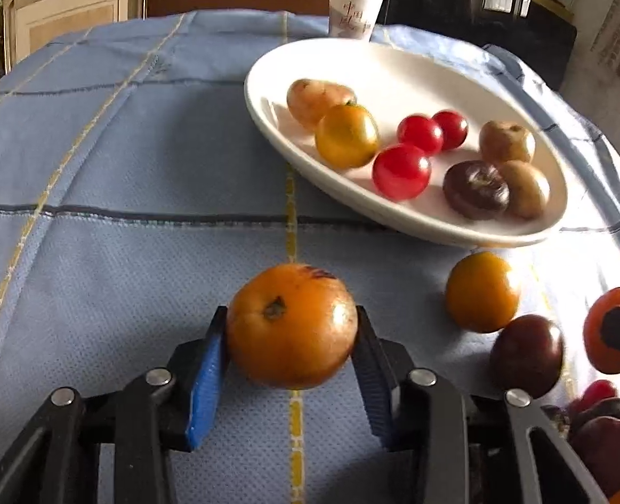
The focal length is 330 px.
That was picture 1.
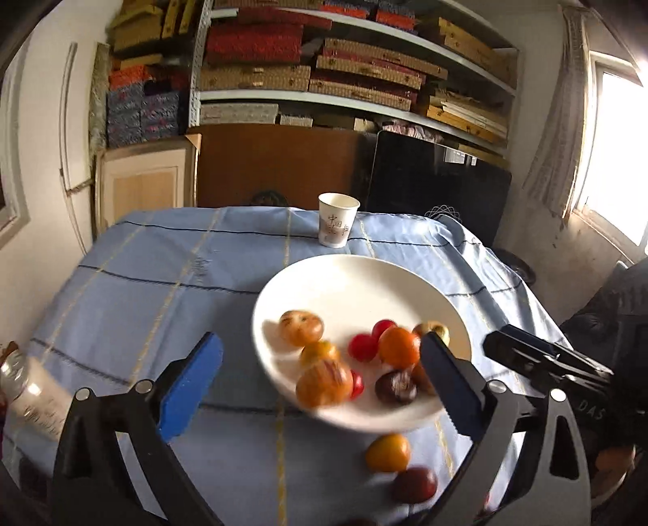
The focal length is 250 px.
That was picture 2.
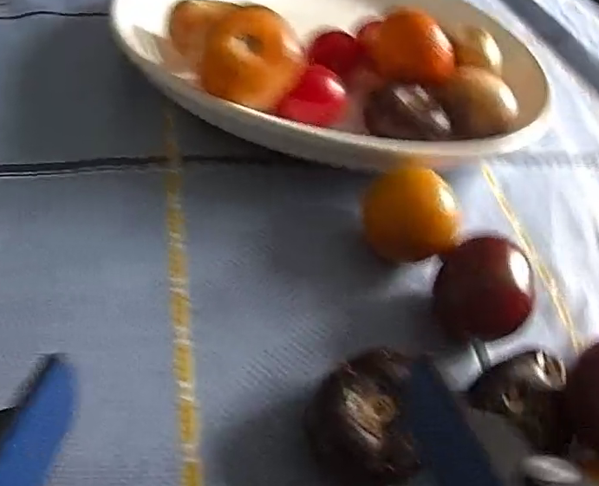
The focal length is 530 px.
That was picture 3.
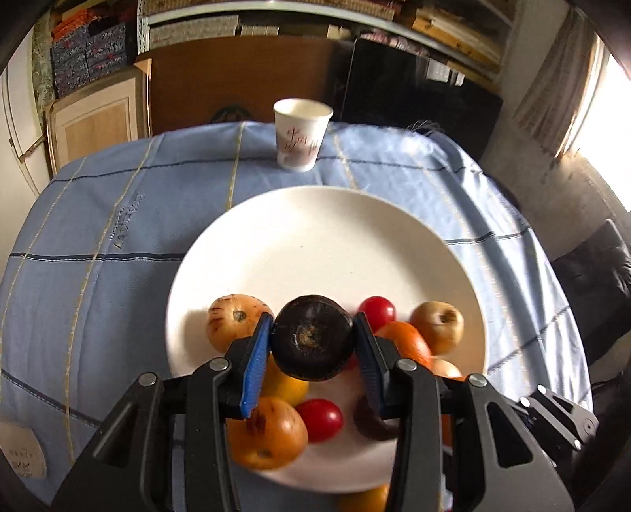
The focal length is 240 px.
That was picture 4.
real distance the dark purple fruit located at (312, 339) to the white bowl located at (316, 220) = 15.0 cm
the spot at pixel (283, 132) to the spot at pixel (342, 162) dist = 11.0 cm
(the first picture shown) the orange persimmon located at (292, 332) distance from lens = 9.9 cm
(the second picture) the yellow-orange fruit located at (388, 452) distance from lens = 14.9 cm
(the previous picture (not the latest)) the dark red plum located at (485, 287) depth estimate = 17.3 cm
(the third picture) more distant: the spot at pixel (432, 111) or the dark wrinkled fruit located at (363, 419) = The spot at pixel (432, 111)
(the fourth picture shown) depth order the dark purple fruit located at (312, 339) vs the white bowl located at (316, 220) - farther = The white bowl
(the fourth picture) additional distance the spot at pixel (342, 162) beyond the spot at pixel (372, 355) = 25.7 cm
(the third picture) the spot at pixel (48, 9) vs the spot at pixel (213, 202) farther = The spot at pixel (48, 9)
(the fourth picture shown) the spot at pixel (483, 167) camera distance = 125.1 cm
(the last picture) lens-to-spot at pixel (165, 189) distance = 25.8 cm
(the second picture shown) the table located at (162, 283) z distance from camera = 31.1 cm
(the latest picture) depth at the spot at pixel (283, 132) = 26.7 cm
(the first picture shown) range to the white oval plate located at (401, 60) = 28.8 cm
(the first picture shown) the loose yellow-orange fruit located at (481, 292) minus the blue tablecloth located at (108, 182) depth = -4.5 cm
